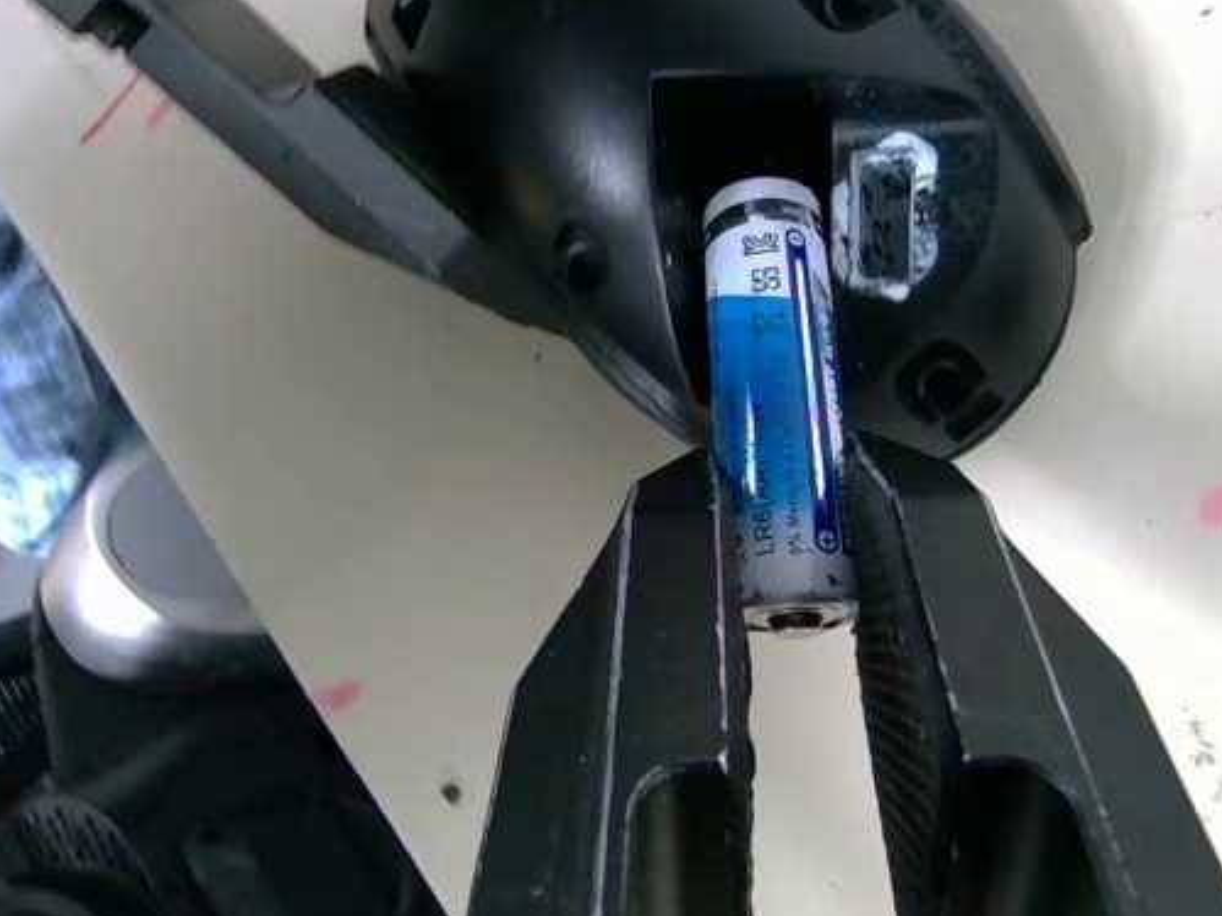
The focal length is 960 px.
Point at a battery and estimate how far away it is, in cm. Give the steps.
Location: (777, 424)
Edges: (711, 410), (841, 400)
Size in pixels = √((841 - 711)² + (410 - 400)²) = 130 px
Actual size ≈ 1.3 cm
Distance = focal length × actual size / size in pixels = 960 × 1.3 / 130 = 9.6 cm
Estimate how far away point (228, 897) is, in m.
0.267
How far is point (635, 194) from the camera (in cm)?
11.0
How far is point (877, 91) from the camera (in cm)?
10.4
